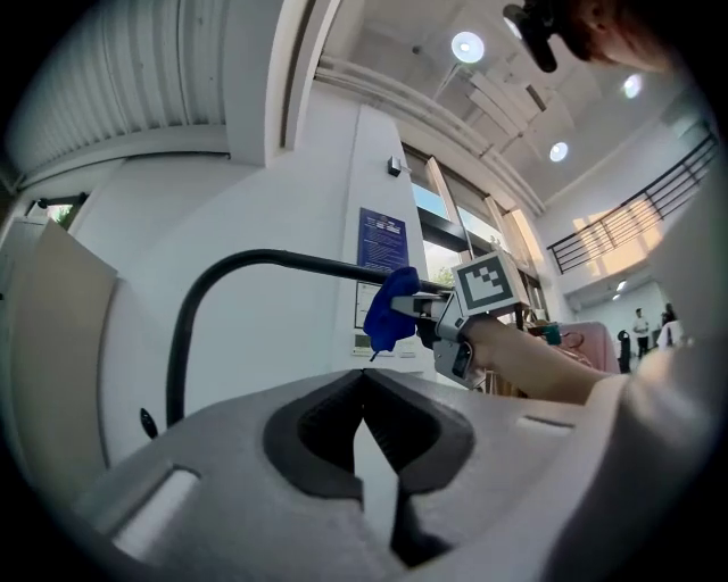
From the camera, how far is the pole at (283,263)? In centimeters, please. 23.7 cm
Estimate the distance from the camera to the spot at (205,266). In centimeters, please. 54.9 cm
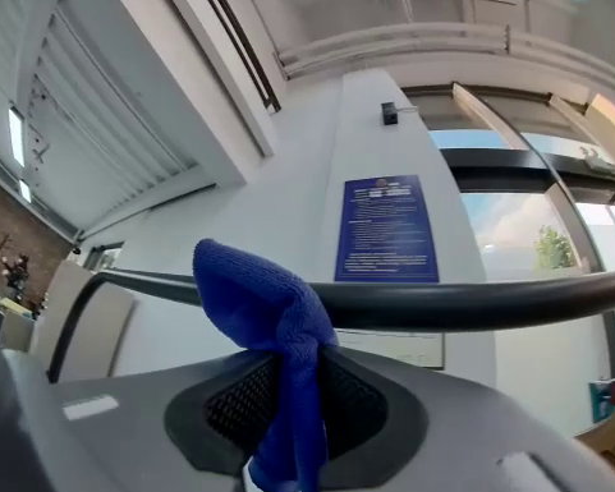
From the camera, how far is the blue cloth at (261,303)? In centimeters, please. 9.6 cm
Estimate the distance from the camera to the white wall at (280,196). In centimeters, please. 90.8 cm
